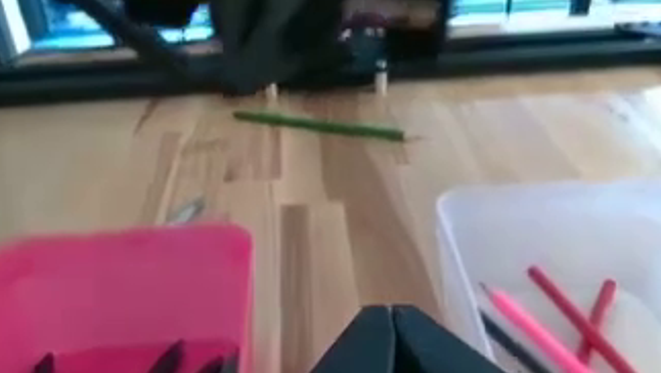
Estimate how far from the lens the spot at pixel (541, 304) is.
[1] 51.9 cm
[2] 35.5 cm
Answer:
2
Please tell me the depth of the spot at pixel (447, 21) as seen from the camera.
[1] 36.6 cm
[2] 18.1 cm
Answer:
1
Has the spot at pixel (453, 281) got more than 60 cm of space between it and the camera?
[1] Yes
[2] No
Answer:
2
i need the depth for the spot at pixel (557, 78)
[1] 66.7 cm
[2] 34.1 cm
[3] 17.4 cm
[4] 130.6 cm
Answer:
1
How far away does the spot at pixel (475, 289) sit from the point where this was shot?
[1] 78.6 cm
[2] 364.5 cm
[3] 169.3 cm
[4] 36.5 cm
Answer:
4
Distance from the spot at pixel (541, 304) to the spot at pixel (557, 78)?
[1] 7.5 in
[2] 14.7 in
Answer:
2
